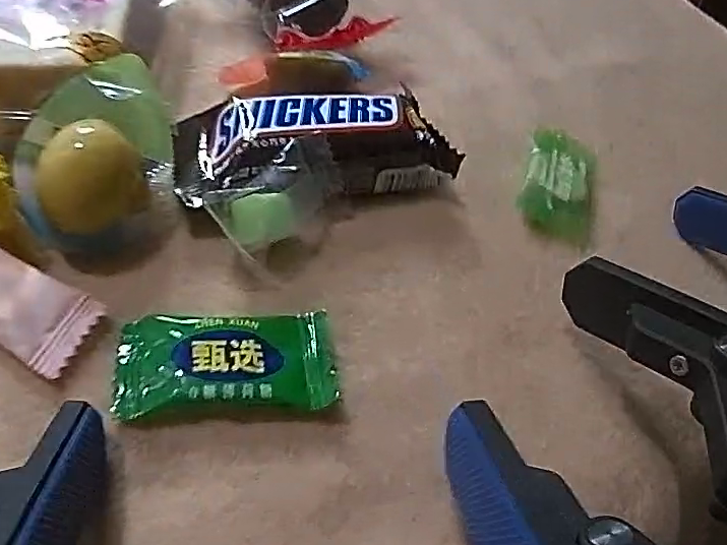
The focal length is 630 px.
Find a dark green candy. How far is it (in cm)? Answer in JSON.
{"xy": [225, 366], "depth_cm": 12.9}
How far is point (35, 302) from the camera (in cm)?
13.7
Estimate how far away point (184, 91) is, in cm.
20.3
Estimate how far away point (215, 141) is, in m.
0.164
